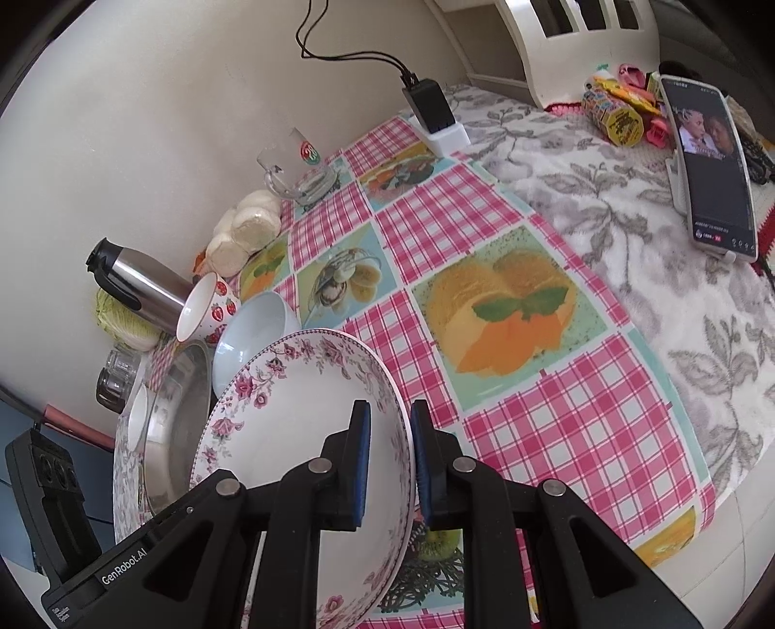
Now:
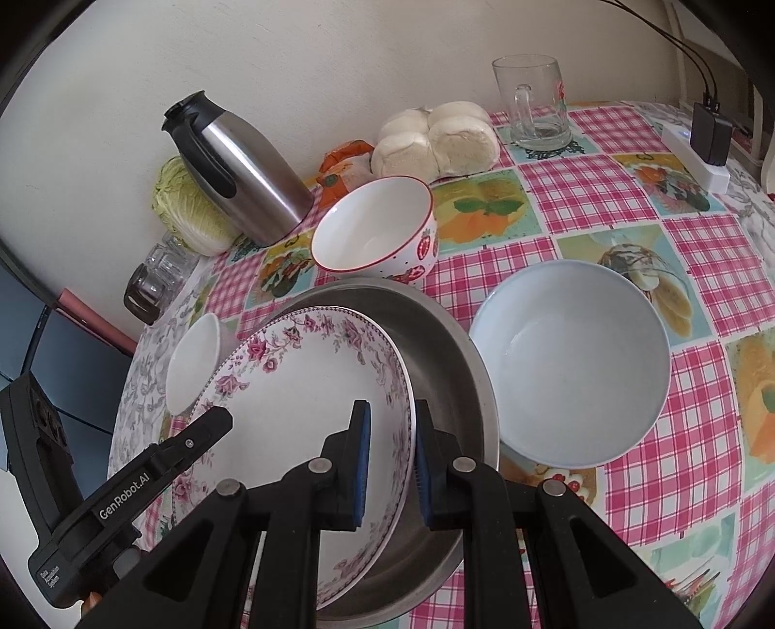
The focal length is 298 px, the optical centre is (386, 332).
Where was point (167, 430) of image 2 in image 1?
[142, 478]
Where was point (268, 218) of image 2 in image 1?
[169, 315]
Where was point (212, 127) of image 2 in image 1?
[117, 262]
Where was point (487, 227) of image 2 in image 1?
[265, 283]
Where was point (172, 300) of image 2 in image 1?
[130, 390]
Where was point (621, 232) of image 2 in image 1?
[337, 246]
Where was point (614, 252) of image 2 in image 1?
[329, 264]
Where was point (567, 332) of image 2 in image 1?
[269, 335]
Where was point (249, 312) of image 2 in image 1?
hidden
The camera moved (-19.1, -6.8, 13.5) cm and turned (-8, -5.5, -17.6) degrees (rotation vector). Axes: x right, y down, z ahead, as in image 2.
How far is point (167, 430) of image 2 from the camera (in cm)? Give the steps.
In image 1: (142, 478)
Lens distortion: too large to triangulate
Depth by eye ≈ 33.8 cm
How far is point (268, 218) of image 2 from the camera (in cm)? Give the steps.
In image 1: (169, 315)
Lens distortion: too large to triangulate
Depth by eye ≈ 39.1 cm
